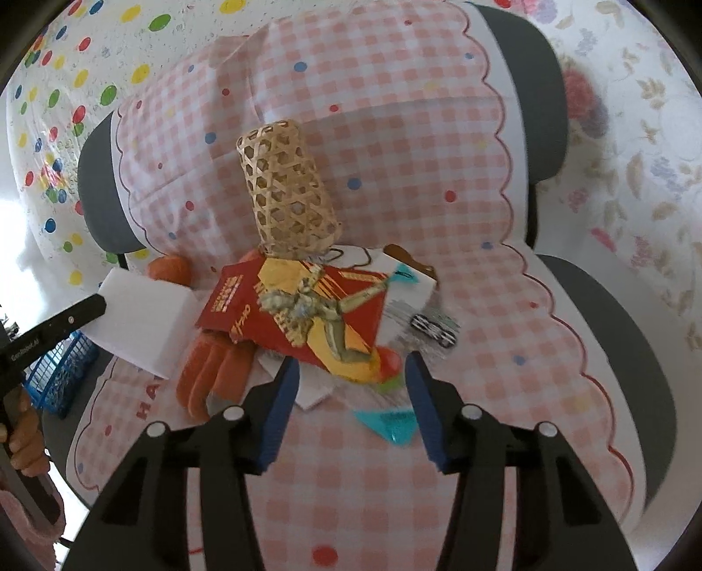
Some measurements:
Question: For this image, determine the depth of the surface at (489, 214). Reply in plain English.
Answer: From the viewpoint of this photo, the surface at (489, 214) is 11.7 inches away.

Question: The surface at (371, 410) and the surface at (157, 106): distance? Reply in plain English.
Answer: Between the surface at (371, 410) and the surface at (157, 106), the distance is 17.6 inches.

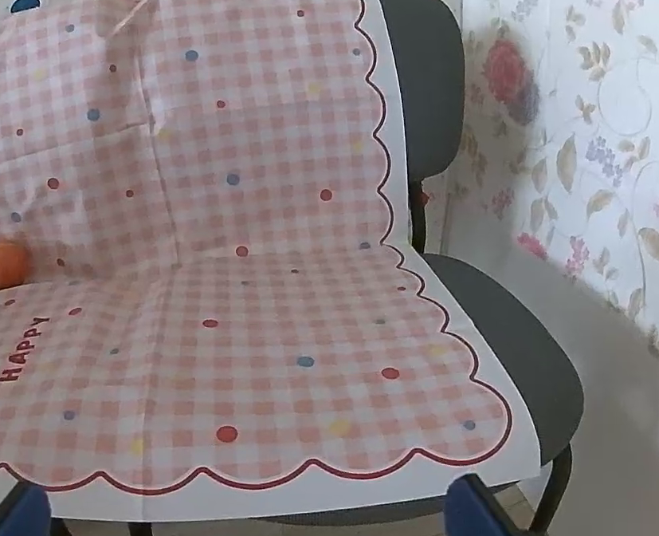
Question: For this image, determine the depth of the surface at (249, 459). Reply in plain English.
Answer: From the viewpoint of this photo, the surface at (249, 459) is 12.3 inches away.

Question: The surface at (249, 459) and the surface at (162, 282): distance? Reply in plain English.
Answer: Between the surface at (249, 459) and the surface at (162, 282), the distance is 10.8 inches.

